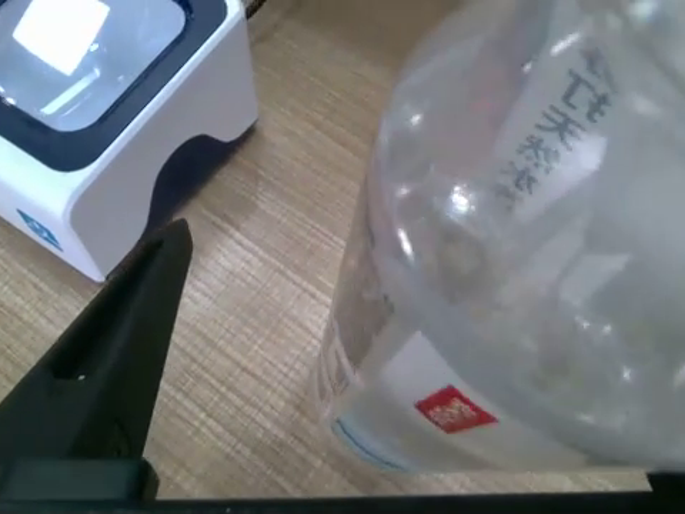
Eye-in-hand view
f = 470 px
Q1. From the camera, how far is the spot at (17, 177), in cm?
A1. Roughly 15.3 cm

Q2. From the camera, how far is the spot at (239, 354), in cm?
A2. Roughly 19.2 cm

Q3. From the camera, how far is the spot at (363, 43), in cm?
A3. Roughly 26.7 cm

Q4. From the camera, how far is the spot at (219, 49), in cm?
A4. Roughly 17.1 cm

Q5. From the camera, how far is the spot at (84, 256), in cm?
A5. Roughly 17.0 cm

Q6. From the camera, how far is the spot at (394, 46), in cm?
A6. Roughly 26.9 cm

